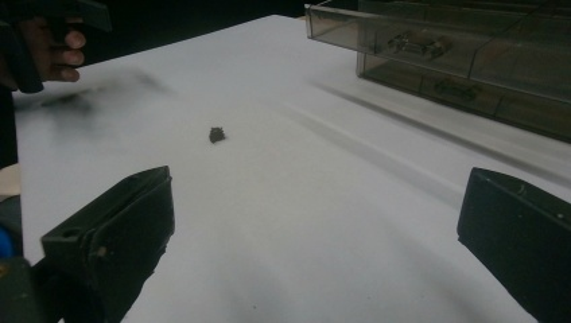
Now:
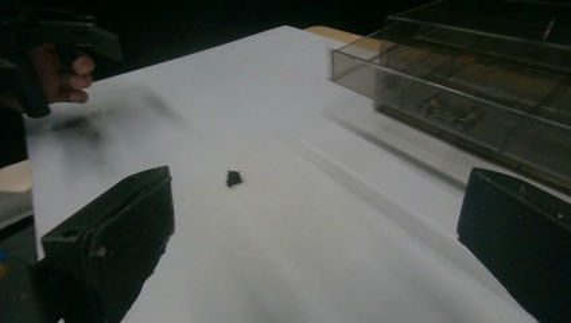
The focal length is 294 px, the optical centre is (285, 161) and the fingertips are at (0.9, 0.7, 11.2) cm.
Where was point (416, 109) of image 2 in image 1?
[388, 45]
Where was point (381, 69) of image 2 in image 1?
[353, 14]
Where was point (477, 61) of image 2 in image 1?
[448, 8]
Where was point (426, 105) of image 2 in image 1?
[396, 40]
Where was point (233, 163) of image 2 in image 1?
[217, 124]
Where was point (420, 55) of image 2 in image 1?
[396, 8]
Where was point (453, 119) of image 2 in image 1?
[421, 48]
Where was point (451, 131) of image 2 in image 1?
[422, 64]
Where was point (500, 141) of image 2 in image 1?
[467, 67]
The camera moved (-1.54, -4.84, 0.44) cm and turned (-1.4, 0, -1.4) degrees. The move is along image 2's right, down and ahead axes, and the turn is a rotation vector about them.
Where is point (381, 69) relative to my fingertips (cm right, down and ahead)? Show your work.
Match in image 1: (353, 14)
Lens distortion: small
With the camera's turn undone = (353, 14) rotated by (1.4, 0, 1.4) degrees = (358, 7)
Disparity in y = 7 - 69 = -62 px
Pixels from centre = 7 - 161 = -154 px
Depth = (focal length * move down - pixels from centre * move ahead) / disparity = (294 * (-4.84) - (-154) * 0.44) / (-62) = (-1422.96 - (-67.76)) / (-62) = -1355.2 / (-62) = 21.9 cm
Right of the camera = (x - centre x) * depth / focal length = (381 - 285) * 21.9 / 294 = 7.2 cm
Down from the camera = (y - centre y) * depth / focal length = (69 - 161) * 21.9 / 294 = -6.9 cm
From the fingertips = (right, down, depth) - fingertips = (7.2, -6.9, 21.9) - (0.9, 0.7, 11.2) = (6.3, -7.6, 10.7) cm
If I closed now, would that point be between the fingertips? no
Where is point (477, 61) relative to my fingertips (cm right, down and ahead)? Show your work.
Match in image 1: (448, 8)
Lens distortion: small
With the camera's turn undone = (448, 8) rotated by (1.4, 0, 1.4) degrees = (454, 3)
Disparity in y = 3 - 61 = -58 px
Pixels from centre = 3 - 161 = -158 px
Depth = (focal length * move down - pixels from centre * move ahead) / disparity = (294 * (-4.84) - (-158) * 0.44) / (-58) = (-1422.96 - (-69.52)) / (-58) = -1353.44 / (-58) = 23.3 cm
Right of the camera: about 15.4 cm
Down from the camera: about -8.0 cm
From the fingertips = (right, down, depth) - fingertips = (15.4, -8.0, 23.3) - (0.9, 0.7, 11.2) = (14.5, -8.7, 12.1) cm
If I closed now, would that point be between the fingertips? no
